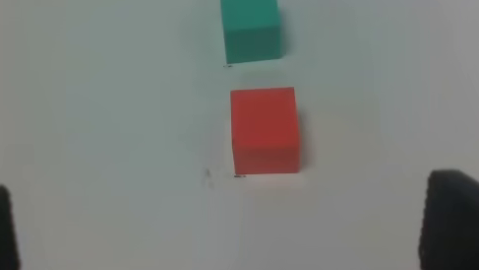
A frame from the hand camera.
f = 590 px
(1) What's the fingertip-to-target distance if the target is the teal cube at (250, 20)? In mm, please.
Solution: approximately 283 mm
